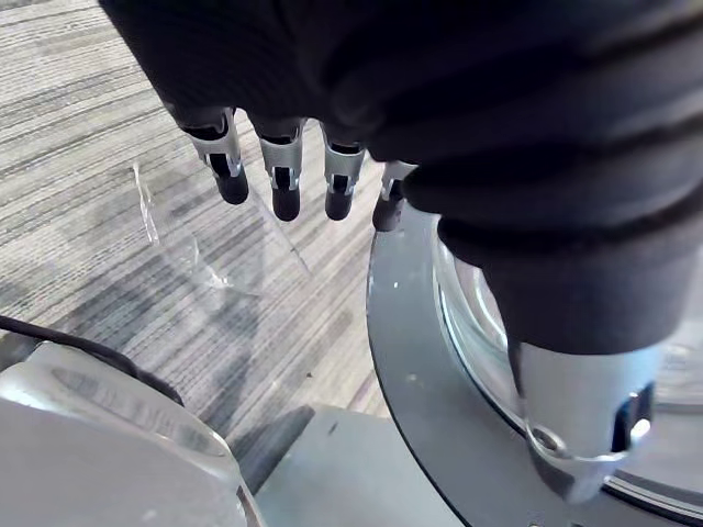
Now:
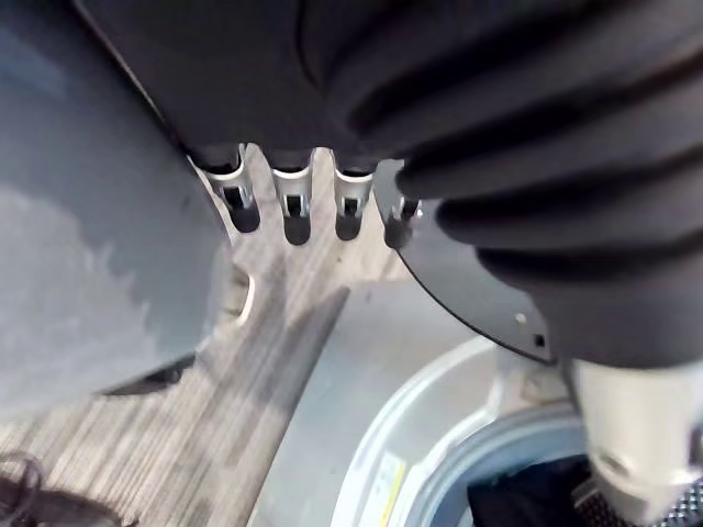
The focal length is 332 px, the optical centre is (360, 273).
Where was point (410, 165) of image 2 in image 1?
on the gripper
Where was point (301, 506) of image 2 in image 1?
out of view
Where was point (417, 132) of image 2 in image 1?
on the gripper
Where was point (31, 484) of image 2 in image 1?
out of view
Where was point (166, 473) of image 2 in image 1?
out of view
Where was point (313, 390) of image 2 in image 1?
out of view
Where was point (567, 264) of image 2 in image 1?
on the gripper
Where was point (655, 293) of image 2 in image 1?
on the gripper
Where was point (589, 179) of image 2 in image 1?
on the gripper
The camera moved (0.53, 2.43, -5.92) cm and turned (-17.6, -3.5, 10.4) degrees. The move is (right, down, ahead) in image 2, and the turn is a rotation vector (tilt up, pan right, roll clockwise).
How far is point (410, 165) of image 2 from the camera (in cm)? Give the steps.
In image 1: it moves with the camera, so can't triangulate
Estimated depth ≈ 7.2 cm
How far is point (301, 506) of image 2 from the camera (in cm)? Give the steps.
In image 1: out of view, so can't triangulate
Estimated depth ≈ 43.7 cm
